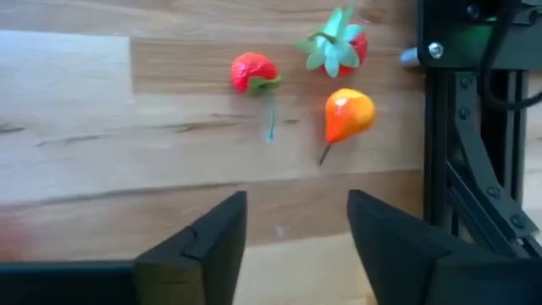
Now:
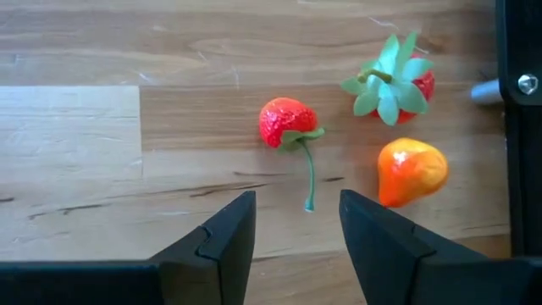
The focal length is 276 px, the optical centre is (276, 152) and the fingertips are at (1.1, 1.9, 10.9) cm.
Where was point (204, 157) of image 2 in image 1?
[186, 100]
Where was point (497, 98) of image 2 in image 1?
[417, 62]
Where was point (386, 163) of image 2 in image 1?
[330, 108]
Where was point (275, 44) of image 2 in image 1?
[244, 7]
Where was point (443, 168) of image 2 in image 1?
[371, 110]
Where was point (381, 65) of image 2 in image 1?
[328, 29]
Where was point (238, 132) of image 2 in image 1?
[214, 80]
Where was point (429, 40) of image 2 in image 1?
[370, 12]
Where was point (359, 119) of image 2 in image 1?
[311, 74]
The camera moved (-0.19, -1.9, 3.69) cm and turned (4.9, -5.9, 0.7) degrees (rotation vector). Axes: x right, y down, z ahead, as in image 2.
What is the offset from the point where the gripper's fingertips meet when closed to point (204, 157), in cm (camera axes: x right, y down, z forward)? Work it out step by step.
Same point in image 1: (186, 100)
Lens distortion: small
With the camera's turn undone = (186, 100) rotated by (-4.9, 5.9, -0.7) degrees = (217, 126)
Disparity in y = 126 - 157 = -31 px
Pixels from centre = 126 - 152 = -26 px
Depth = (focal length * move down - pixels from centre * move ahead) / disparity = (276 * (-1.9) - (-26) * 3.69) / (-31) = (-524.4 - (-95.94)) / (-31) = -428.46 / (-31) = 13.8 cm
Right of the camera = (x - centre x) * depth / focal length = (204 - 276) * 13.8 / 276 = -3.6 cm
Down from the camera = (y - centre y) * depth / focal length = (157 - 152) * 13.8 / 276 = 0.2 cm
From the fingertips = (right, down, depth) - fingertips = (-3.6, 0.2, 13.8) - (1.1, 1.9, 10.9) = (-4.7, -1.7, 2.9) cm
Between the fingers? no
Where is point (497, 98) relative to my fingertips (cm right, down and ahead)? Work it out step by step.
Same point in image 1: (417, 62)
Lens distortion: small
With the camera's turn undone = (417, 62) rotated by (-4.9, 5.9, -0.7) degrees = (450, 81)
Disparity in x = 450 - 497 = -47 px
Pixels from centre = 450 - 276 = 174 px
Depth = (focal length * move right - pixels from centre * move ahead) / disparity = (276 * (-0.19) - 174 * 3.69) / (-47) = (-52.44 - 642.06) / (-47) = -694.5 / (-47) = 14.8 cm
Right of the camera = (x - centre x) * depth / focal length = (497 - 276) * 14.8 / 276 = 11.9 cm
Down from the camera = (y - centre y) * depth / focal length = (98 - 152) * 14.8 / 276 = -2.9 cm
From the fingertips = (right, down, depth) - fingertips = (11.9, -2.9, 14.8) - (1.1, 1.9, 10.9) = (10.8, -4.8, 3.9) cm
Between the fingers? no
